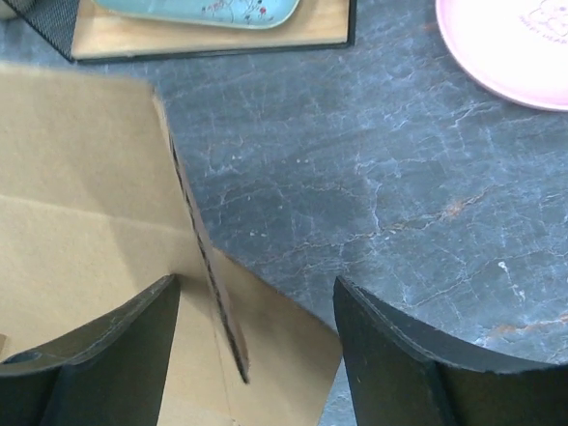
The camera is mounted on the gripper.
The lateral move that lines the hand up with the paper box at (72, 214) is 7.0 centimeters to the left.
From the hand's current position, the pink plate at (512, 43) is to the right.
To be level with the pink plate at (512, 43), the gripper must still advance 24.0 centimeters.
The axial distance from the jaws to the paper box at (72, 214) is 1.8 centimeters.
